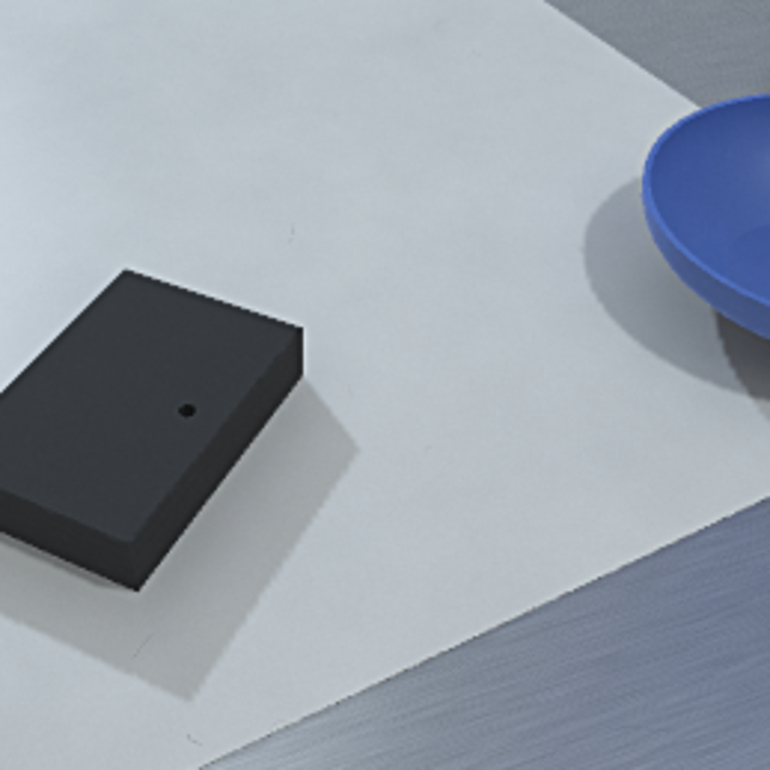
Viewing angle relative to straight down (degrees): 47
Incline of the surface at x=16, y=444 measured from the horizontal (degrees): 0
